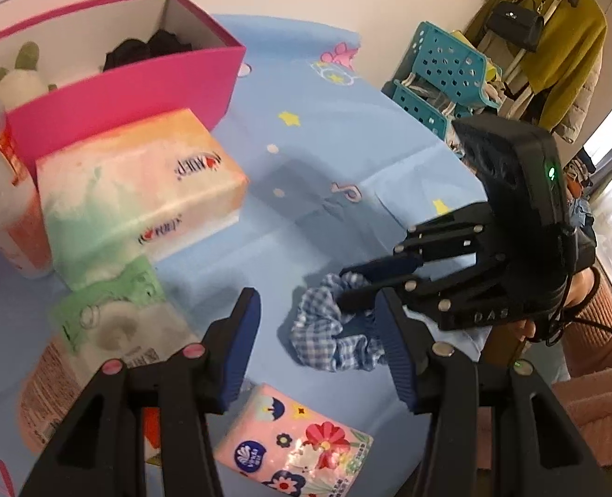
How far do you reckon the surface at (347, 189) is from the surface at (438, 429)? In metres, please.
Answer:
0.242
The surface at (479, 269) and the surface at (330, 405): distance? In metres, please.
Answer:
0.125
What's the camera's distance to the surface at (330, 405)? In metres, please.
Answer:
0.165
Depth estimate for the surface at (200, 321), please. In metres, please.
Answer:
0.165
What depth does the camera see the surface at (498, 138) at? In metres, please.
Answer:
0.111
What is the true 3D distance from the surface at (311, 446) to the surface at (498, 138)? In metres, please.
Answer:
0.183
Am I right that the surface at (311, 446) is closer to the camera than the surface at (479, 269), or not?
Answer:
Yes.
